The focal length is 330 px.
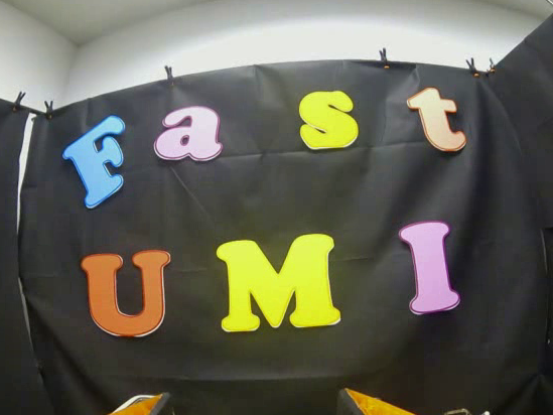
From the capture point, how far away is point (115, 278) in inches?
33.70

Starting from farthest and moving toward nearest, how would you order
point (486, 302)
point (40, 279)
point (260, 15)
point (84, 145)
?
1. point (260, 15)
2. point (84, 145)
3. point (40, 279)
4. point (486, 302)

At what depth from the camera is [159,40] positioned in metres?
1.325

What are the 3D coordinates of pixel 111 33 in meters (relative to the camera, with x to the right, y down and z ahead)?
(-0.901, -1.194, 1.423)

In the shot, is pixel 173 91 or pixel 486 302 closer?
pixel 486 302

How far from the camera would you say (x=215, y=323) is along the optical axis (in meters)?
0.815

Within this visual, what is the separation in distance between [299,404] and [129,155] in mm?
1006

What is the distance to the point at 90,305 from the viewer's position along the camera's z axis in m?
0.838

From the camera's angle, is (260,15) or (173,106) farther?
(260,15)

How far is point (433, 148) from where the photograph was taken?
0.886m

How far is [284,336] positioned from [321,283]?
0.193 m

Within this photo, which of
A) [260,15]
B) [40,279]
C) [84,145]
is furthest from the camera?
[260,15]

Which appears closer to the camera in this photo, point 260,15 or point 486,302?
point 486,302

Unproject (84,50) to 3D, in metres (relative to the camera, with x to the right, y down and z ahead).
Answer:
(-1.061, -1.095, 1.412)

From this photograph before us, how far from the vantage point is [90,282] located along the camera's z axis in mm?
854

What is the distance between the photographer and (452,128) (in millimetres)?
900

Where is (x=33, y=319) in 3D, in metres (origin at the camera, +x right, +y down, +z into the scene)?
(-0.819, 0.390, 0.793)

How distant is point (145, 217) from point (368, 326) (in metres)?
0.732

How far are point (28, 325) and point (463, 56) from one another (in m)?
1.930

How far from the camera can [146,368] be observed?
0.781 metres

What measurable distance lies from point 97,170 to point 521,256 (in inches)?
53.86

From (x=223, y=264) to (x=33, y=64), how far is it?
160.2cm

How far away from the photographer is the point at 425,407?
712 mm
